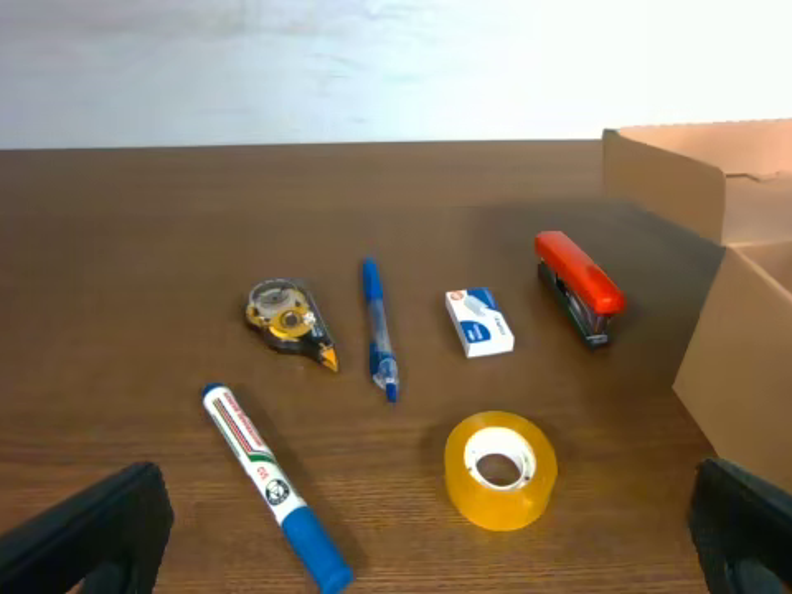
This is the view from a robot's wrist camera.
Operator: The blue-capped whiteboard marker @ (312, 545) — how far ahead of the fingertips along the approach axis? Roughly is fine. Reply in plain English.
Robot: 9 centimetres from the fingertips.
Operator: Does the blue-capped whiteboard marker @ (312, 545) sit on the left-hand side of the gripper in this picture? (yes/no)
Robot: Yes
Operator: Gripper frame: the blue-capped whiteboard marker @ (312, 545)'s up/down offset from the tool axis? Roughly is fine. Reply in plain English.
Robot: 13 centimetres down.
